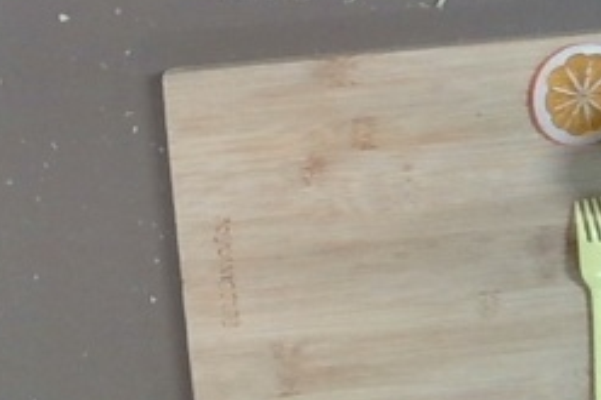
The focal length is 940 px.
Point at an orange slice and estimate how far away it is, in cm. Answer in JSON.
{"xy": [582, 86], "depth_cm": 52.3}
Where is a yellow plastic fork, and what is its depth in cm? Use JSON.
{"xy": [599, 246], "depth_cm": 53.6}
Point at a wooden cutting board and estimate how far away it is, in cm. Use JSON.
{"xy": [379, 250], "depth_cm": 54.7}
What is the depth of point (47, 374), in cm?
57.8
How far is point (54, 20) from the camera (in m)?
0.53
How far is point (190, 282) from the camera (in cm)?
55.0
